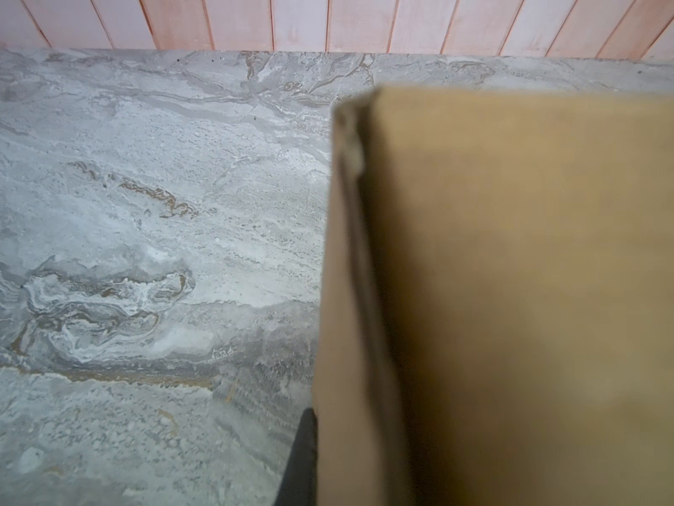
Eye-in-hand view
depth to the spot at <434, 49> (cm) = 37
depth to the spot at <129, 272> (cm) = 18
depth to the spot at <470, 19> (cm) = 35
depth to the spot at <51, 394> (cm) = 14
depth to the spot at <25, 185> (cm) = 21
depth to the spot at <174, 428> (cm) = 14
